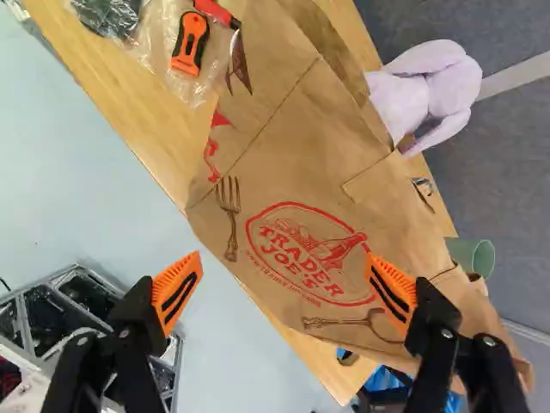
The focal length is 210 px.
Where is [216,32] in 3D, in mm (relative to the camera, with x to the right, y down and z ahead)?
(-121, -335, 370)

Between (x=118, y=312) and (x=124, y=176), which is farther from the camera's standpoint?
(x=124, y=176)

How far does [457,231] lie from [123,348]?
87.5 centimetres

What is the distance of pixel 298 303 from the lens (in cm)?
33.0

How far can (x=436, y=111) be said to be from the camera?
0.41 m

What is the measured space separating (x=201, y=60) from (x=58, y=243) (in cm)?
96.7

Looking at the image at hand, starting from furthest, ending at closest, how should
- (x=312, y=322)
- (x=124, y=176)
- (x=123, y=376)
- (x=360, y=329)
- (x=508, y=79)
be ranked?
1. (x=124, y=176)
2. (x=508, y=79)
3. (x=312, y=322)
4. (x=360, y=329)
5. (x=123, y=376)

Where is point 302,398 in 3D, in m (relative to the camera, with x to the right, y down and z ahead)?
(0.119, 1.110, 1.226)

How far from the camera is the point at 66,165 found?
797 mm

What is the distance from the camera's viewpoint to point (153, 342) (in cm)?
11.4

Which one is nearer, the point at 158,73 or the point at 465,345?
the point at 465,345

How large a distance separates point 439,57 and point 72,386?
1.977ft

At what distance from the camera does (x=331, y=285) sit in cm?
26.4

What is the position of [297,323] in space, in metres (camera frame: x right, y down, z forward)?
(0.025, 0.190, 0.358)

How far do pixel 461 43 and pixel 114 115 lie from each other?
0.68 m

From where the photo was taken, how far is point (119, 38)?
0.32 metres

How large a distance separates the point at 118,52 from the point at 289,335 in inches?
23.87

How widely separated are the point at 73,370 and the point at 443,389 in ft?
0.52

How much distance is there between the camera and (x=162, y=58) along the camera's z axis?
1.139 feet

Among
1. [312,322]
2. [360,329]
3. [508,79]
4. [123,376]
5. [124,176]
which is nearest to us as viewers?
[123,376]

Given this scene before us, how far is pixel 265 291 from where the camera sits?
35.8 cm

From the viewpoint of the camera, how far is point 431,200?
0.60 metres

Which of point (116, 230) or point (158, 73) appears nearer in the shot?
point (158, 73)
